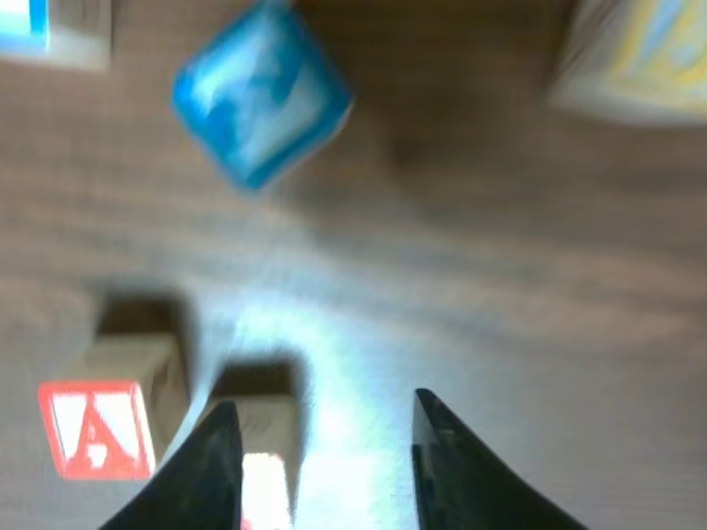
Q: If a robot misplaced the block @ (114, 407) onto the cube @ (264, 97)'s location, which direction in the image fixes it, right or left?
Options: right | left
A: left
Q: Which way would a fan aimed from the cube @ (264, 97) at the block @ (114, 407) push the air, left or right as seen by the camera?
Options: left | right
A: left
